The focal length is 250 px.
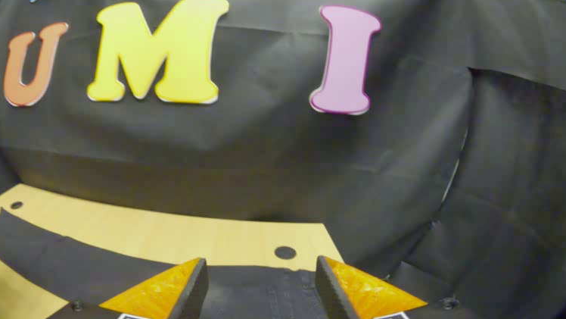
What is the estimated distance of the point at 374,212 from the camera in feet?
2.229

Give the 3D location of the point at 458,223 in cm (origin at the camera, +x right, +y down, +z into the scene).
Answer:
(56.7, 22.6, 60.3)

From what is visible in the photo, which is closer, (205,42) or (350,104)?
(205,42)

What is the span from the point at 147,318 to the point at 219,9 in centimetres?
61.9

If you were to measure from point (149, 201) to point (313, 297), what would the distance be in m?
0.506

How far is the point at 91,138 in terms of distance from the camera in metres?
0.479

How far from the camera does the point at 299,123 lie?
56.4 cm

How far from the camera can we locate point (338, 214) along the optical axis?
2.266ft

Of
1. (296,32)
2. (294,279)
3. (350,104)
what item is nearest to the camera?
(294,279)

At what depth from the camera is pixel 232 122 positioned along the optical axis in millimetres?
533

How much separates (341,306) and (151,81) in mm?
578

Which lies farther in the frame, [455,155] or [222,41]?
[455,155]

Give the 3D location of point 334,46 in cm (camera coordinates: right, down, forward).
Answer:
(12.8, -30.5, 51.8)

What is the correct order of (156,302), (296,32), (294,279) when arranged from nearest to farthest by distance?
(156,302) → (294,279) → (296,32)

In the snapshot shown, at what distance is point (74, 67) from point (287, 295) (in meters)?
0.779

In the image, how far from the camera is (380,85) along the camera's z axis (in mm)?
571

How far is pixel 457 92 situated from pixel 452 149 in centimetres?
20.2

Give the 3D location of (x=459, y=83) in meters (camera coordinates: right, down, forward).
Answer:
(0.568, -0.271, 0.584)

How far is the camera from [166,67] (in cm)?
47.1

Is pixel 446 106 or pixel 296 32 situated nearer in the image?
pixel 296 32

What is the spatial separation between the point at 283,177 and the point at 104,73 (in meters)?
0.553

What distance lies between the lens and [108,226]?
0.493m

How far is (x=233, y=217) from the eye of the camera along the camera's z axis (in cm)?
65.5
